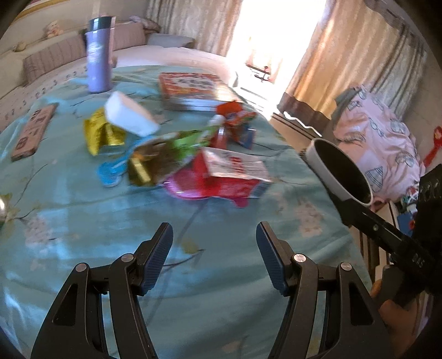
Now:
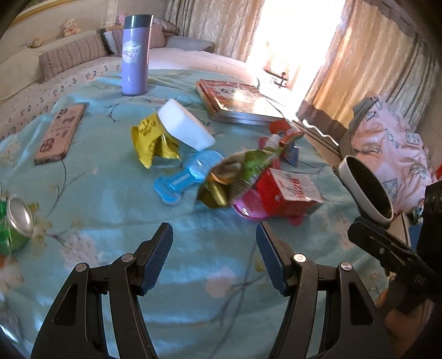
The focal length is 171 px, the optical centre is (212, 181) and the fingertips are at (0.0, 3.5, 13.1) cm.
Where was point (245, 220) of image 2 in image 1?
[179, 199]
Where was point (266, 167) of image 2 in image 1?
[201, 146]
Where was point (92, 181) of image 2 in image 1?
[51, 171]
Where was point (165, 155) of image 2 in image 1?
[110, 142]
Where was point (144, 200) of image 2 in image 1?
[89, 183]
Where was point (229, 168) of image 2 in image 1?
[157, 148]
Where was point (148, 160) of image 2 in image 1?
[94, 148]
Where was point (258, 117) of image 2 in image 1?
[211, 103]
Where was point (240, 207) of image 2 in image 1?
[172, 187]
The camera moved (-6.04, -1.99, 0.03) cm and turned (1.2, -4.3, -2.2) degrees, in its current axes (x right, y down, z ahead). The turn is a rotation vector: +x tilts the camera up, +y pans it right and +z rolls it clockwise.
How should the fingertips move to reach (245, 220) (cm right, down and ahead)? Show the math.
In image 1: (179, 199)
Lens distortion: small
Without the rotation = (179, 199) rotated by (-1.2, 4.3, 2.2) degrees = (191, 201)
Parallax in x = 191 − 245 = -54 px
Pixels from centre = 191 − 212 = -21 px
Depth = (focal length × move right − pixels from centre × move ahead) / parallax = (171 × (-6.04) − (-21) × 0.03) / (-54) = (-1032.84 − (-0.63)) / (-54) = -1032.21 / (-54) = 19.1 cm
Right of the camera = (x − centre x) × depth / focal length = (245 − 212) × 19.1 / 171 = 3.7 cm
Down from the camera = (y − centre y) × depth / focal length = (220 − 181) × 19.1 / 171 = 4.4 cm
Offset = (right, down, depth) − fingertips = (3.7, 4.4, 19.1) − (0.0, 3.5, 13.1) = (3.7, 0.9, 6.0) cm
If I closed now, would that point be between the fingertips? no
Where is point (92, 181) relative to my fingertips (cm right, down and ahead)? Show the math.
In image 1: (51, 171)
Lens distortion: too large to triangulate
Depth by eye ≈ 17.1 cm
Right of the camera ≈ -14.7 cm
Down from the camera ≈ 0.0 cm
Offset = (right, down, depth) − fingertips = (-14.7, 0.0, 17.1) − (0.0, 3.5, 13.1) = (-14.7, -3.5, 4.0) cm
If I closed now, would that point be between the fingertips? no
